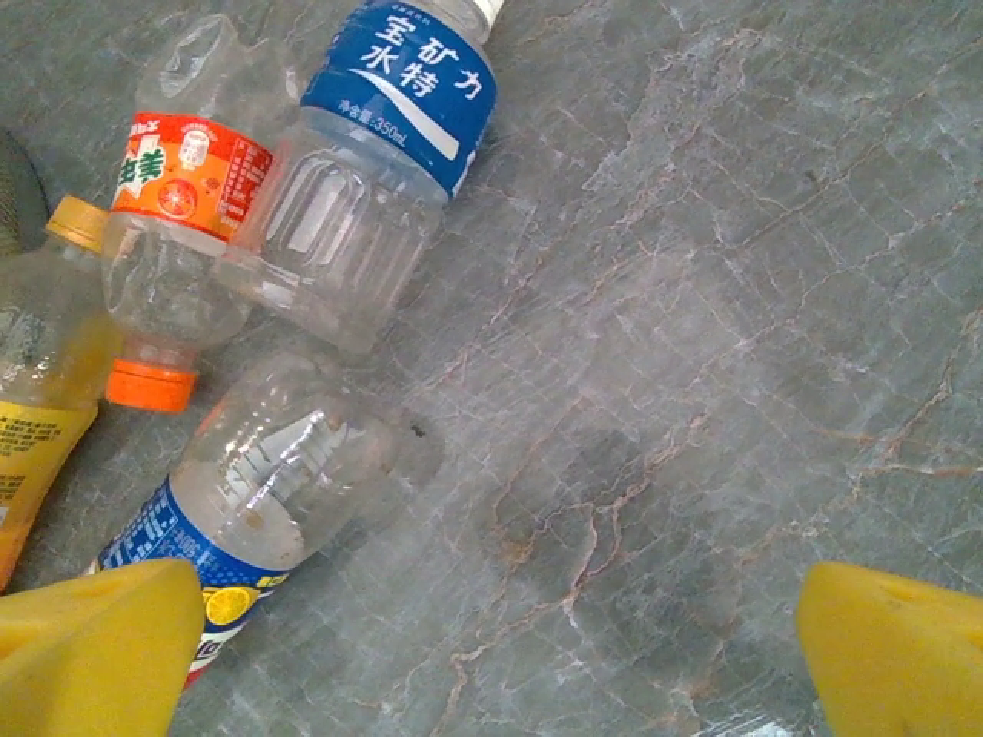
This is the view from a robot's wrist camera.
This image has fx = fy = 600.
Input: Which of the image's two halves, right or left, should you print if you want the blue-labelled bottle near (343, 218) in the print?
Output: Left
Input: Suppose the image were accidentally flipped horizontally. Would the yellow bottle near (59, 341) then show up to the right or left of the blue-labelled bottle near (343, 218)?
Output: Right
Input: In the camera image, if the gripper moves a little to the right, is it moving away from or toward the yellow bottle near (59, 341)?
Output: Away from
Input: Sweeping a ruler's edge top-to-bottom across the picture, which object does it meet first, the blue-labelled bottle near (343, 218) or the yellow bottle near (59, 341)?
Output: The blue-labelled bottle
